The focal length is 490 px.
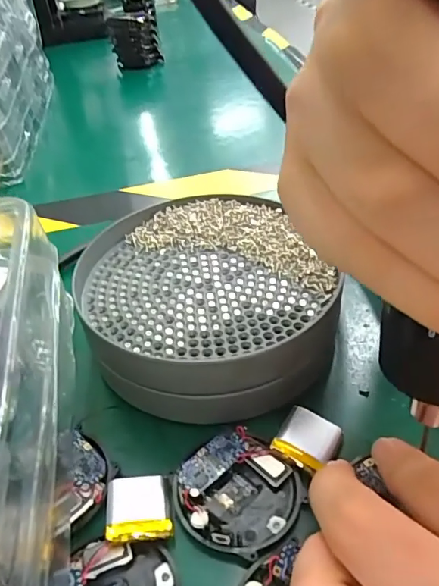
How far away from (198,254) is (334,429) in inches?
4.00

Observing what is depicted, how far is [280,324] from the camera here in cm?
19.4

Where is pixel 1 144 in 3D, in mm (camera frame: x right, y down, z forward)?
(-159, -108, 352)

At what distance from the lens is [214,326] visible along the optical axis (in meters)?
0.196

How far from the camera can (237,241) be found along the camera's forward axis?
23.4 cm

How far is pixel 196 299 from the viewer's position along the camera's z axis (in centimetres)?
20.9

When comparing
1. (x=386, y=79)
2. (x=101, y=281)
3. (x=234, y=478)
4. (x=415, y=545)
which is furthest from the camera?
(x=101, y=281)

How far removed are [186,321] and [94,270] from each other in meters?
0.058

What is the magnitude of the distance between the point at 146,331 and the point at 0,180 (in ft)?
0.753

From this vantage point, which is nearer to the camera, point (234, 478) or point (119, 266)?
point (234, 478)

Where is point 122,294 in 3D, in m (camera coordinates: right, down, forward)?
(-0.043, 0.001, 0.215)

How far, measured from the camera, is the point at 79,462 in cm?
17.6

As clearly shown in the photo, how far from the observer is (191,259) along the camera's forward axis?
231 millimetres

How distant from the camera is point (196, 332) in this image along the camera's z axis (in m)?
0.194

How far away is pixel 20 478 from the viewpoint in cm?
10.5

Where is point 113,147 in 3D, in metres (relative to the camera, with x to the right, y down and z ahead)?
(-0.176, -0.242, 0.811)

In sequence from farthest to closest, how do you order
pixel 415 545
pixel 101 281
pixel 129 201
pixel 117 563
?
pixel 129 201
pixel 101 281
pixel 117 563
pixel 415 545

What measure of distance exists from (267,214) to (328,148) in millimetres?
136

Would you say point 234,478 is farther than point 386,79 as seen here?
Yes

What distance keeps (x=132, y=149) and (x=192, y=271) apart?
0.671 metres

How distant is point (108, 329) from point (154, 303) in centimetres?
2.3

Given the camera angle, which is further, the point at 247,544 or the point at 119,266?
the point at 119,266

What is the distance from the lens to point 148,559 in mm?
153
